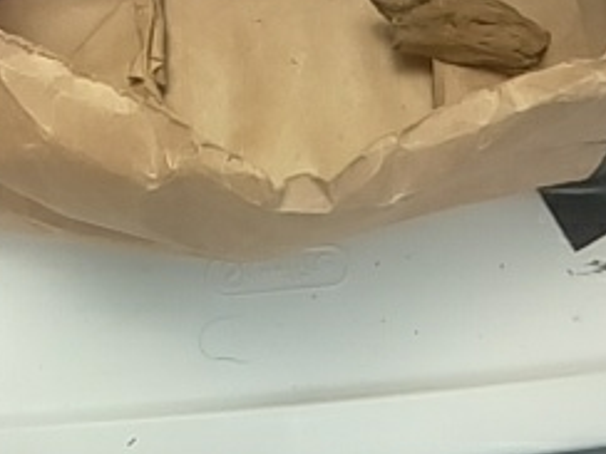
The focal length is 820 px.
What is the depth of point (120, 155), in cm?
18.2
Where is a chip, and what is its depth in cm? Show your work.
Location: (460, 26)
Edge pixels: (378, 11), (551, 44)
Size in the image = √((551 - 378)² + (44 - 11)²) = 176 px
Real size ≈ 6.2 cm
Depth = focal length × real size / size in the image = 820 × 6.2 / 176 = 28.9 cm
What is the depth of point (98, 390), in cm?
30.7
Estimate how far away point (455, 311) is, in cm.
30.4
